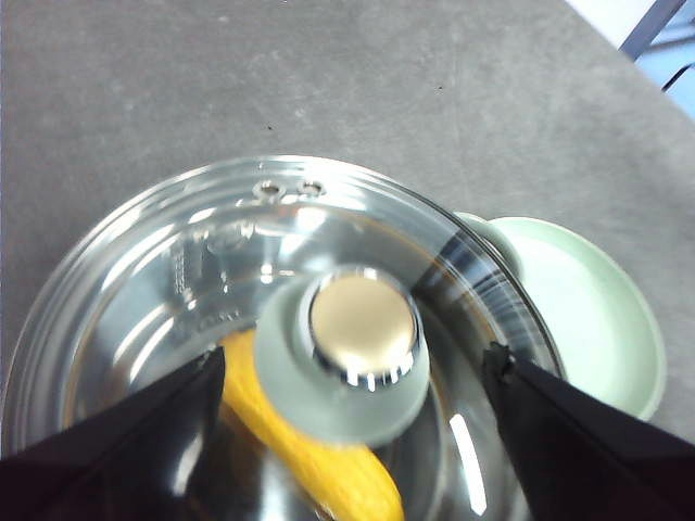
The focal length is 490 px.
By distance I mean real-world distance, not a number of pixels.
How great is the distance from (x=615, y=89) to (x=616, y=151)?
143 mm

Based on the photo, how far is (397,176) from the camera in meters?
0.502

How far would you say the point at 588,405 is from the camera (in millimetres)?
95

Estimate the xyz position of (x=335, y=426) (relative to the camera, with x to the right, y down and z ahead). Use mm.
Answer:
(-8, 61, 181)

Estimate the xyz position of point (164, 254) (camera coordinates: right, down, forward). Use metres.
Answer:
(-0.095, -0.003, 0.245)

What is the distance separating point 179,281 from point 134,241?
3.5cm

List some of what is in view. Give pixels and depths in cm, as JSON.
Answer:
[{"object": "yellow corn", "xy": [316, 457], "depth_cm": 24.9}]

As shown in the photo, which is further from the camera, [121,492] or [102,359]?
[102,359]

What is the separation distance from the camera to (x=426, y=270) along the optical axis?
289 mm

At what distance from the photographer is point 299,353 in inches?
7.10

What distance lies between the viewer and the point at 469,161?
0.545 metres

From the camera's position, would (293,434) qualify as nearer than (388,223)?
Yes

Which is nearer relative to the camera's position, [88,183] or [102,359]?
[102,359]

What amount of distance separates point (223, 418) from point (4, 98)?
1.173 ft

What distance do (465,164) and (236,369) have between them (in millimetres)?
372

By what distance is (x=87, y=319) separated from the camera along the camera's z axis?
0.711 feet

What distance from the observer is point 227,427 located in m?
0.253

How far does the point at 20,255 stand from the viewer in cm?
35.2
